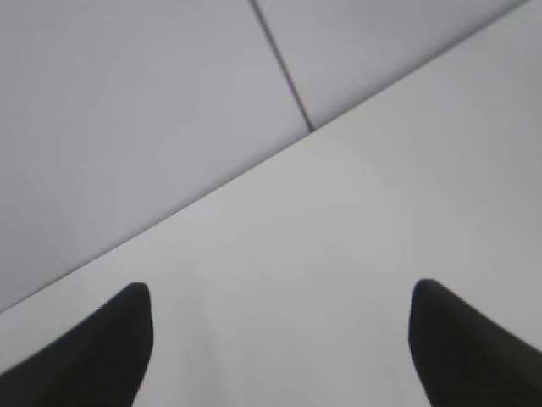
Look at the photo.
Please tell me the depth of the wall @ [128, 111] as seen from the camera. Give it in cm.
35.4 centimetres.

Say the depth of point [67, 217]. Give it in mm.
I'd say 392 millimetres.

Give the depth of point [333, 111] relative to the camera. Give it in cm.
That's 40.7 centimetres.

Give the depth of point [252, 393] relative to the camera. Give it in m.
0.300 metres, roughly.

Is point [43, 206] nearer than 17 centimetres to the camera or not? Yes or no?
no

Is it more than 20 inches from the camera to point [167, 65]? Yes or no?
no

